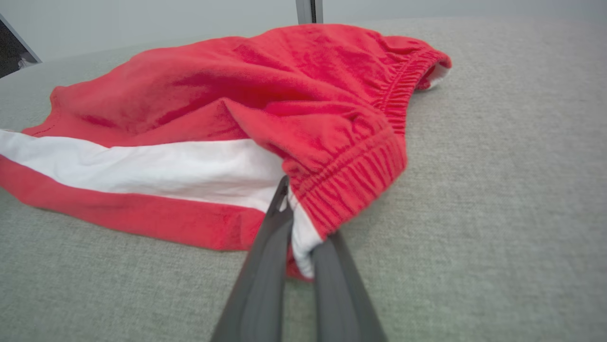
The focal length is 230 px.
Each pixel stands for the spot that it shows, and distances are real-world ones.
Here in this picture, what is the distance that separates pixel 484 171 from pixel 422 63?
75 mm

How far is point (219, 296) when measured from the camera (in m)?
0.100

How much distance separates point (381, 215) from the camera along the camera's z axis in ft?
0.369

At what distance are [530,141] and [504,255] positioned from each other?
0.258ft

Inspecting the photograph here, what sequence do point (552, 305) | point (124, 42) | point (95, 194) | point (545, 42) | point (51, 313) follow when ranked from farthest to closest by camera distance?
point (124, 42) > point (545, 42) > point (95, 194) > point (51, 313) > point (552, 305)

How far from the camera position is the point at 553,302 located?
0.083 metres

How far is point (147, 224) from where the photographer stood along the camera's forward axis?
0.122m

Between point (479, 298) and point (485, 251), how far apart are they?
2.0 centimetres

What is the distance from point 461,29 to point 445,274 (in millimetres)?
269

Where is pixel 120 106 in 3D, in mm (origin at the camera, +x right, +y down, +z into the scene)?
(-117, -39, 146)

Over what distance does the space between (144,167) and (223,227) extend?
5.7cm

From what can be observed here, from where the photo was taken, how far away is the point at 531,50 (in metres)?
0.198

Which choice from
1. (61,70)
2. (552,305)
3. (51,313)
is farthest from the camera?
(61,70)

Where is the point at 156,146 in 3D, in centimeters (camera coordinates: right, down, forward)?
(-8.3, -1.2, 13.2)

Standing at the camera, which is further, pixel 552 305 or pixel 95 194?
pixel 95 194

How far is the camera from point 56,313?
10.3 centimetres

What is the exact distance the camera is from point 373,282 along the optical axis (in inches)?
3.76

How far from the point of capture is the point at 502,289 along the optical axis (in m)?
0.089

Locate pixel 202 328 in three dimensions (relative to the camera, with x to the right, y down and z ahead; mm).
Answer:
(-41, 66, 93)

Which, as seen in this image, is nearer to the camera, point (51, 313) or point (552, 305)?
point (552, 305)

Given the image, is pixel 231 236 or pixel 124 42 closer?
pixel 231 236

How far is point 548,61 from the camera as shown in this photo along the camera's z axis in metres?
0.183

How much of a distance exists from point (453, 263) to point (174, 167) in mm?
140
